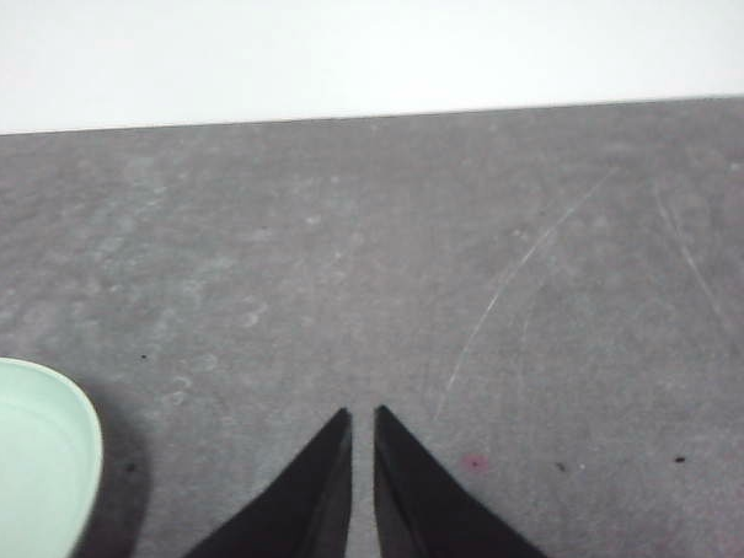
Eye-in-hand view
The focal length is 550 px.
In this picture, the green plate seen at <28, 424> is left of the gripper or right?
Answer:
For the green plate seen at <28, 424>, it's left.
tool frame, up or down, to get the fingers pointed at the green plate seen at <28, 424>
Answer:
Move down.
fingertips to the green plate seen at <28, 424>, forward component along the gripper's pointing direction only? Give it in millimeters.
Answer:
Approx. 132 millimeters.
